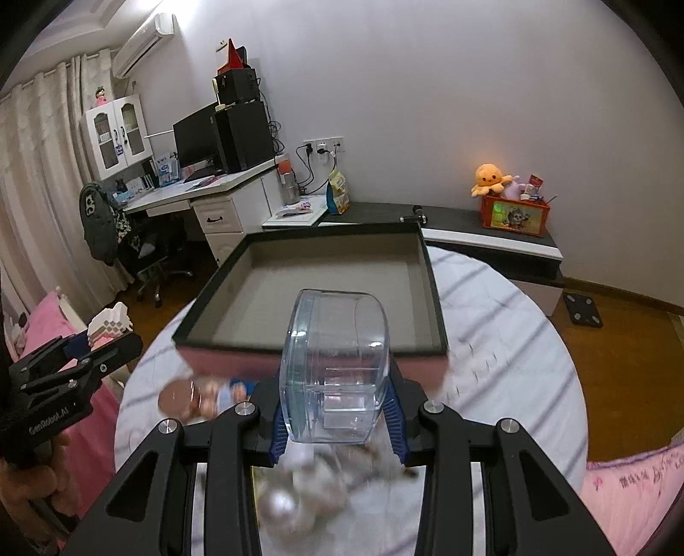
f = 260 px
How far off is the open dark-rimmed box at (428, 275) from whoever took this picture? 28.3 cm or so.
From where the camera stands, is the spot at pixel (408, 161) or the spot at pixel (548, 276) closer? the spot at pixel (548, 276)
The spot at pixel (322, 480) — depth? It's about 17.2 cm away.
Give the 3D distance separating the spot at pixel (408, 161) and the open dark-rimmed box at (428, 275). About 115.8 cm apart.
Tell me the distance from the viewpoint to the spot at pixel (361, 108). Maybe 110.0 cm.
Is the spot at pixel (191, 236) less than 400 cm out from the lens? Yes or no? Yes.
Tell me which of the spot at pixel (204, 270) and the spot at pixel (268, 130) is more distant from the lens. The spot at pixel (204, 270).
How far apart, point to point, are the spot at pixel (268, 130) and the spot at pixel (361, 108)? That's roughly 53.1 cm.
